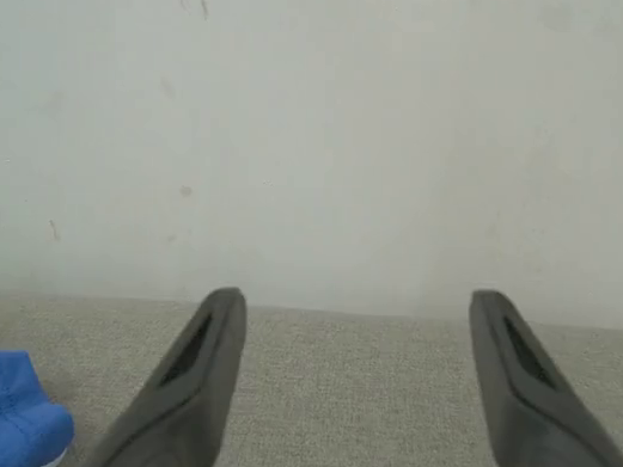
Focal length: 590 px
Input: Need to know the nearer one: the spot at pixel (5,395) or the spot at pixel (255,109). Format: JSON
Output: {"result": "spot at pixel (5,395)"}
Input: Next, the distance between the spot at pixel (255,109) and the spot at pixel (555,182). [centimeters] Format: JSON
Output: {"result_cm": 26.0}
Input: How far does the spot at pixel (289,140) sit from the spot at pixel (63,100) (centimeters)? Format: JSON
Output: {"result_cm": 18.7}
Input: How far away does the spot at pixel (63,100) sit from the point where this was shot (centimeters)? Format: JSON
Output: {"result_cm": 49.8}
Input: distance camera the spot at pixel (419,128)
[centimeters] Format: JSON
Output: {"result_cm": 48.0}
